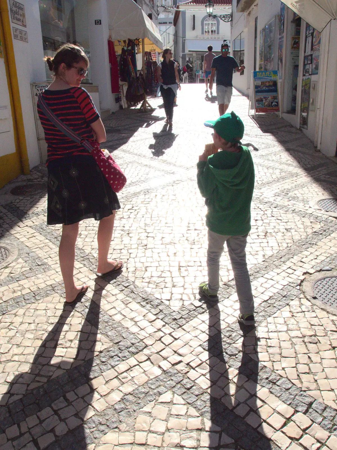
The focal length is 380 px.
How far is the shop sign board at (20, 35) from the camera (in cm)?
620.3
